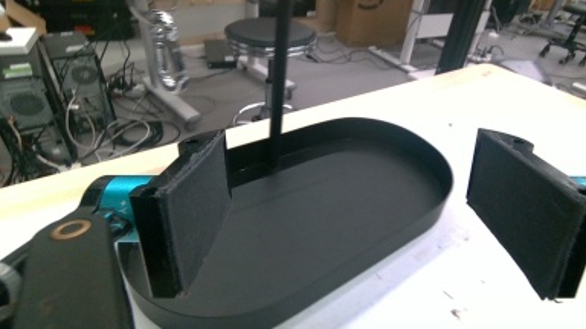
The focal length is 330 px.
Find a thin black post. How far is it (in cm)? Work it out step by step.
Pixel: (461, 35)
Edge pixels: (454, 14), (479, 22)
Span in the image = √((479 - 454)² + (22 - 14)²) = 26 px
Physical span ≈ 10.6 cm
Depth = focal length · physical span / span in the image = 330 · 10.6 / 26 = 134.5 cm
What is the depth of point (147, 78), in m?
1.69
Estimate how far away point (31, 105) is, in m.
1.06
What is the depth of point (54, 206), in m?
0.28
